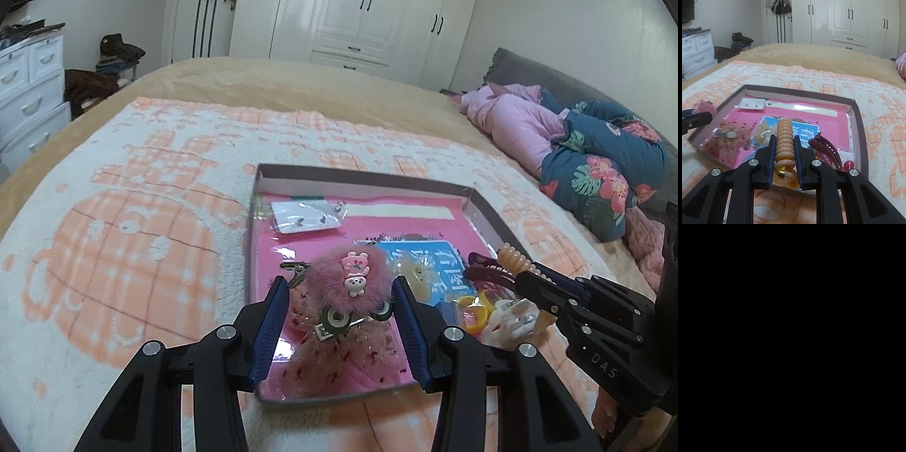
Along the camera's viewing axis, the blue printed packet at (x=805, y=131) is 0.241 meters out.
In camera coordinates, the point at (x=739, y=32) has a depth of 1.986 meters.
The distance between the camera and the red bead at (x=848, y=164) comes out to 0.163 meters.
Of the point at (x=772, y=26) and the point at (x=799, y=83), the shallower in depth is the point at (x=799, y=83).
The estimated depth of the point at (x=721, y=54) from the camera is 1.330 meters.
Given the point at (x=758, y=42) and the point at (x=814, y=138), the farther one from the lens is the point at (x=758, y=42).
